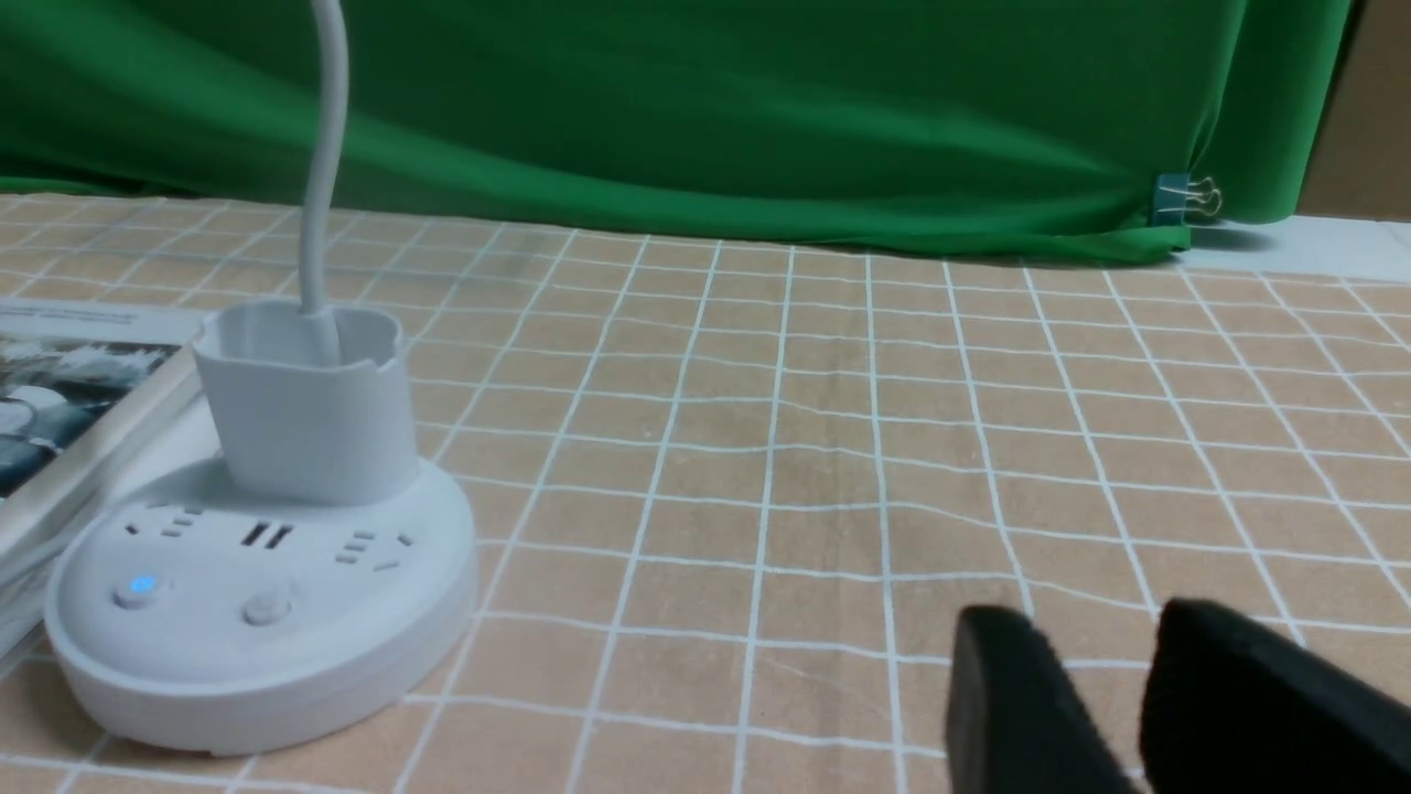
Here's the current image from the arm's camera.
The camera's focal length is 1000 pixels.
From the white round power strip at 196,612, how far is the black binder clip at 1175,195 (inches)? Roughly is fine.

23 inches

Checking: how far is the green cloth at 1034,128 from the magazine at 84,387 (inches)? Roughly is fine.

21 inches

